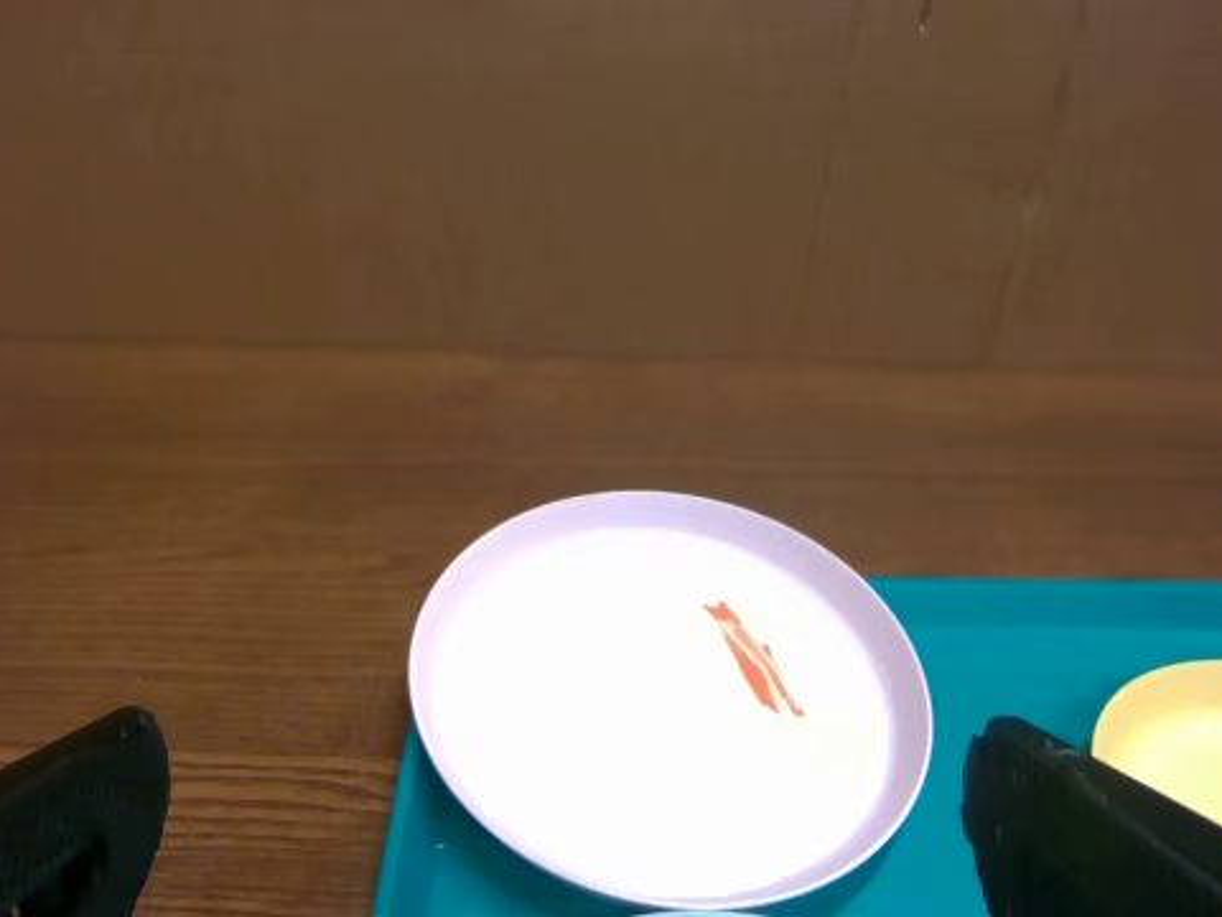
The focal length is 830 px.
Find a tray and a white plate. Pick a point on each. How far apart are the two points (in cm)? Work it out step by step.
Tray: at (1032, 645), depth ≈ 35.0 cm
White plate: at (698, 790), depth ≈ 27.6 cm
Gap across the image ≈ 15.7 cm
Depth gap = 35.0 - 27.6 = 7.4 cm
Total distance = √(gap across the image² + depth gap²) = √(15.7² + 7.4²) = 17.4 cm
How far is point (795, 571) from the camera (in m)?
0.345
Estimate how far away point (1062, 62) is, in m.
0.523
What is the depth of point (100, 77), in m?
0.525
